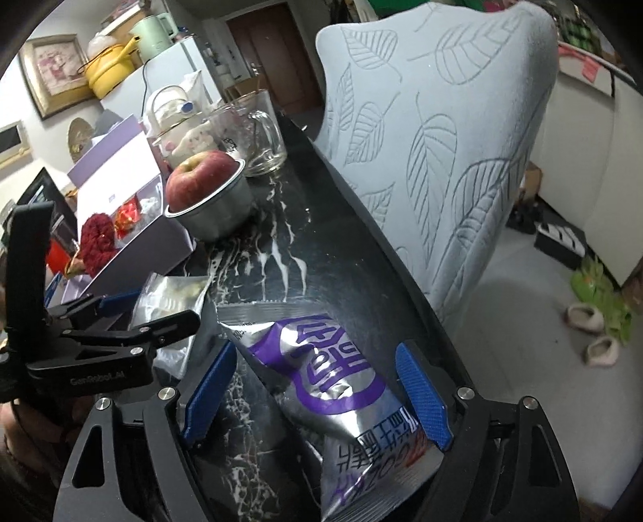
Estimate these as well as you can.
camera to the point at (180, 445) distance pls Close to 4.9 centimeters.
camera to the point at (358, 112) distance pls Close to 34.0 centimeters.
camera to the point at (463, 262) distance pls Close to 23.2 centimeters.
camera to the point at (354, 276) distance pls Close to 16.9 centimeters.
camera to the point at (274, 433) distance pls Close to 11.6 centimeters.
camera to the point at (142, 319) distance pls Close to 16.5 centimeters.
